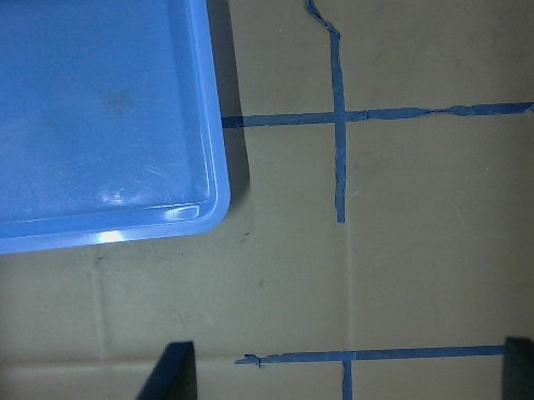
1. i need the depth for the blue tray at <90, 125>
19.0 inches
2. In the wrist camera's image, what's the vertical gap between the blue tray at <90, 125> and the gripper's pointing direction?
2.5 inches up
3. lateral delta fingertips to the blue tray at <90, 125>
8.7 inches to the left
